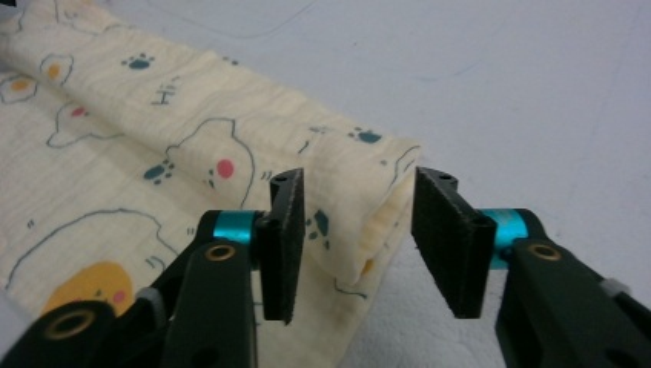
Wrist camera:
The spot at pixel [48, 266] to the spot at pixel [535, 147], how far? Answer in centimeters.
23.4 cm
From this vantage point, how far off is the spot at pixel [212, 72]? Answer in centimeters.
18.1 cm
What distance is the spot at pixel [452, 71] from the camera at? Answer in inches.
8.0 in
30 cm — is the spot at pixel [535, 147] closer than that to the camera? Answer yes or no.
Yes
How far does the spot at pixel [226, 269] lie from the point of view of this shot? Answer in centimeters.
6.2 cm
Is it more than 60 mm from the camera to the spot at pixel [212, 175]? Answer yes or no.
Yes
